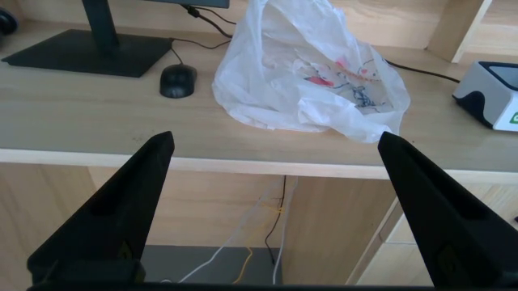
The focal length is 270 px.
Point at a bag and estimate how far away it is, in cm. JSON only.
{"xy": [311, 69], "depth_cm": 50.4}
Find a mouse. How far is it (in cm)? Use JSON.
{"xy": [178, 78], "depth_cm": 39.1}
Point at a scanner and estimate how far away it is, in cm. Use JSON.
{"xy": [490, 92], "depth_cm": 39.0}
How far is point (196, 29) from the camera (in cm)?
65.8
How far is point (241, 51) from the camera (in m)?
0.38
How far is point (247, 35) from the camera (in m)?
0.38
